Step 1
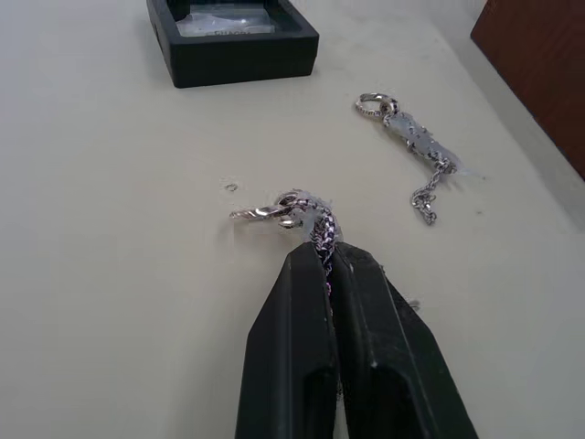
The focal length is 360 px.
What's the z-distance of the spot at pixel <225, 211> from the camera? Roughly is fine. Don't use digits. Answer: twelve centimetres
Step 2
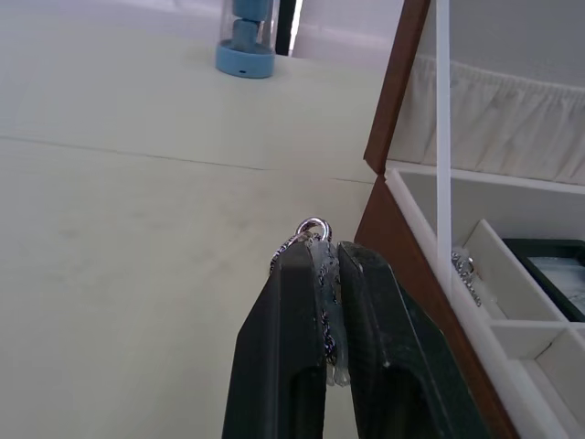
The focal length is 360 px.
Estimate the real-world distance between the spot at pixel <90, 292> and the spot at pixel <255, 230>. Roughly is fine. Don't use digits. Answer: ten centimetres
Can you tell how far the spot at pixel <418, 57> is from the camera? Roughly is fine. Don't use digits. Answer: twenty centimetres
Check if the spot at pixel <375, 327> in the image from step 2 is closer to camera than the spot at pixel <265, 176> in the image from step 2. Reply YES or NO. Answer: YES
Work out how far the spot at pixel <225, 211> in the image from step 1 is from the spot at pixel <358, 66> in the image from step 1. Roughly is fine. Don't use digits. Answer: twelve centimetres
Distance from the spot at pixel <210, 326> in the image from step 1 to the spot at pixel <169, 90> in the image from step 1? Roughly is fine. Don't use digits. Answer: eleven centimetres
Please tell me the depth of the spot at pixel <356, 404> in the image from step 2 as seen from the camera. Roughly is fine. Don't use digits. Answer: seven centimetres
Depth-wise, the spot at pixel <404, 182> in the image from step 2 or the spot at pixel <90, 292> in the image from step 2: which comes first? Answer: the spot at pixel <90, 292> in the image from step 2
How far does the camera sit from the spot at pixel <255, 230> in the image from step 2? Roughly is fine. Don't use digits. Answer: twenty-three centimetres
